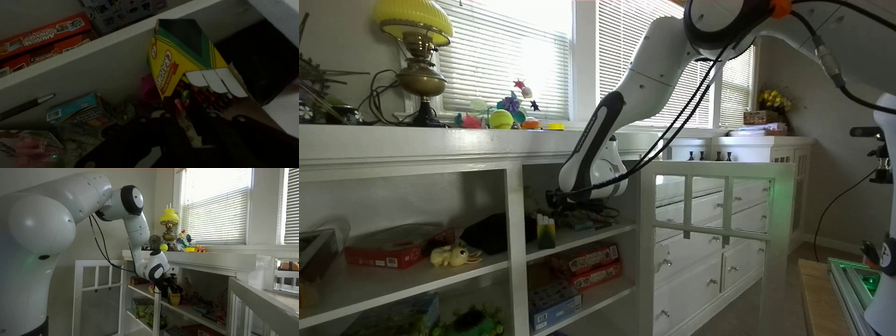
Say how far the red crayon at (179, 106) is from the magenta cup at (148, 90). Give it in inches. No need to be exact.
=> around 3 in
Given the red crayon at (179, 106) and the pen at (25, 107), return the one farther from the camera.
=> the pen
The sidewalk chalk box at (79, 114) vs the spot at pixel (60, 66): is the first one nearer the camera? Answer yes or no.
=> no
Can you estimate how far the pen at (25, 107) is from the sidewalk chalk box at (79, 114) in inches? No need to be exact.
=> around 3 in
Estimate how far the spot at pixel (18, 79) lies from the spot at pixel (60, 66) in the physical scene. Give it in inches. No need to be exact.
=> around 2 in
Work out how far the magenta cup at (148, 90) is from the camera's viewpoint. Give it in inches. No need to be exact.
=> around 11 in
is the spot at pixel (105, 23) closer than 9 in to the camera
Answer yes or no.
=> no
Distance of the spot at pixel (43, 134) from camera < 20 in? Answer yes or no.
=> yes
